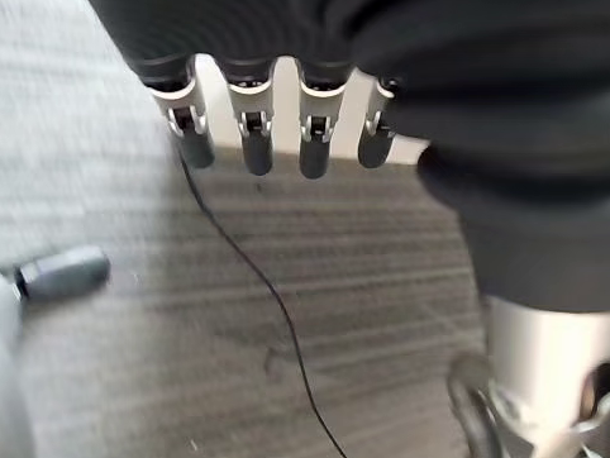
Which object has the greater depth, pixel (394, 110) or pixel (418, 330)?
Pixel (418, 330)
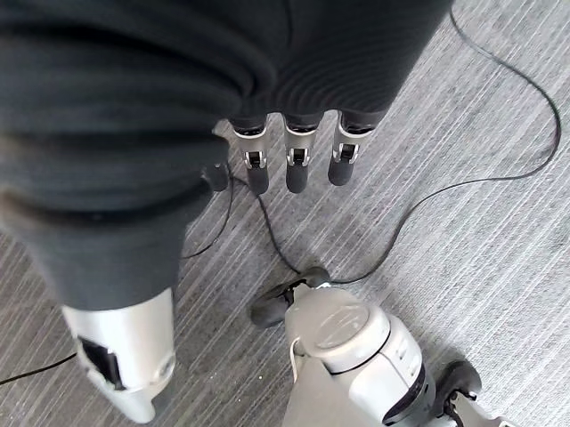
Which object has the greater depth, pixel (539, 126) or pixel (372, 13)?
Pixel (539, 126)
